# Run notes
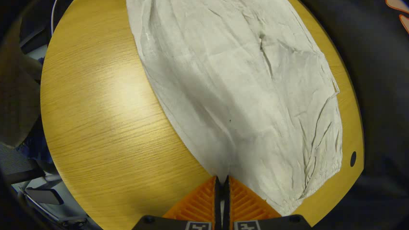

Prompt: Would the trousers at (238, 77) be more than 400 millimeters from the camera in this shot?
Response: Nope

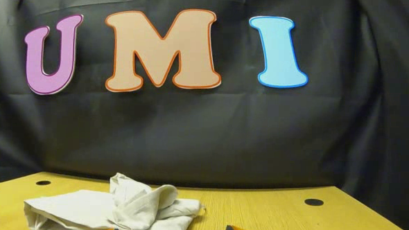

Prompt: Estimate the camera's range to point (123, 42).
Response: About 666 millimeters

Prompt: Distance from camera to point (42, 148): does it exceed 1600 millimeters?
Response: Nope

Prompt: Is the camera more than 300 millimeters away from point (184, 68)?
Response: Yep

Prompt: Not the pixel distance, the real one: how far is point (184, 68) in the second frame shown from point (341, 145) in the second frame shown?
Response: About 597 millimeters

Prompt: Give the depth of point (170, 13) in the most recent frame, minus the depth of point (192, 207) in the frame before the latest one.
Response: 587 millimeters

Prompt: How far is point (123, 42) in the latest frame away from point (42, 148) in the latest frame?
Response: About 569 millimeters

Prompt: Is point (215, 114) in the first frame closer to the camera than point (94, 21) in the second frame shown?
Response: Yep

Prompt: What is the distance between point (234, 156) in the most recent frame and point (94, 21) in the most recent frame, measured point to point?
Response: About 716 millimeters

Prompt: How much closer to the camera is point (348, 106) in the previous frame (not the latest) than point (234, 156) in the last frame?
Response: 365 millimeters

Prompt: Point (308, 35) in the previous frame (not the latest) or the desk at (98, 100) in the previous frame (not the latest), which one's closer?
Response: The desk at (98, 100) in the previous frame (not the latest)

